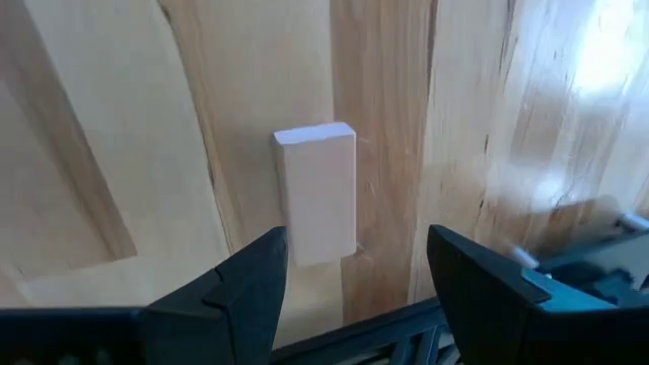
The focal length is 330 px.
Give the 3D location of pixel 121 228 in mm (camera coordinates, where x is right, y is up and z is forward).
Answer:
(-83, -18, 130)

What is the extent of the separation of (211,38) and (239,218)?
0.240 ft

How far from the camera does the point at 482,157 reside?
0.570 ft

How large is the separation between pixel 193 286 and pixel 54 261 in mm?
101

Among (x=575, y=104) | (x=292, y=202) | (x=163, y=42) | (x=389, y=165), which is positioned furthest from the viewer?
(x=575, y=104)

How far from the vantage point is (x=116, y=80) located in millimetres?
105

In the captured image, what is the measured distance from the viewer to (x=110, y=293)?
142 mm

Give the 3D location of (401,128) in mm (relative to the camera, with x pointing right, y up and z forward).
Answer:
(32, 25, 149)

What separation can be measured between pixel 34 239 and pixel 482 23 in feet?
0.640

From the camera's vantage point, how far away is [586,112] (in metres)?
0.184

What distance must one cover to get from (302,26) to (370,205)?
8.8cm

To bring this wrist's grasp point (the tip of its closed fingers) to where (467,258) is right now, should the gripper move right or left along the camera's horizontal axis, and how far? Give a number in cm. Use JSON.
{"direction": "right", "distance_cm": 2.3}

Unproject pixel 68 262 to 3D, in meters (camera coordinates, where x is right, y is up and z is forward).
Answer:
(-0.104, -0.031, 0.130)

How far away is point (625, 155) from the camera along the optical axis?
215 mm

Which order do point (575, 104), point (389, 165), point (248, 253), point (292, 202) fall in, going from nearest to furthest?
point (248, 253)
point (292, 202)
point (389, 165)
point (575, 104)

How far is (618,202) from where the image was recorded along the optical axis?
240mm

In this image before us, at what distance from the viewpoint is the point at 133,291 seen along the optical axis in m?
0.146

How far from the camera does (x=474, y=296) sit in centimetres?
7.7

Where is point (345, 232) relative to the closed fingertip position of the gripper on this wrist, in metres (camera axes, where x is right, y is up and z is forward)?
(-0.004, -0.003, 0.039)

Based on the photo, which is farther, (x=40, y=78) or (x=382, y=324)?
(x=382, y=324)

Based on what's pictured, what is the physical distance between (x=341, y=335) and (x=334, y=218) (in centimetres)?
9.7

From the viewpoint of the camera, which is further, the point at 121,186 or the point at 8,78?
the point at 121,186

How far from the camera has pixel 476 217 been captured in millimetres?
196

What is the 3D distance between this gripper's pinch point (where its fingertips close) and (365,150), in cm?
5.2

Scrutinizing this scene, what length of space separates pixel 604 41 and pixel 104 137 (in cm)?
22.7

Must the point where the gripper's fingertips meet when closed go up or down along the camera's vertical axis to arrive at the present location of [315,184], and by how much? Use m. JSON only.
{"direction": "up", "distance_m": 0.018}
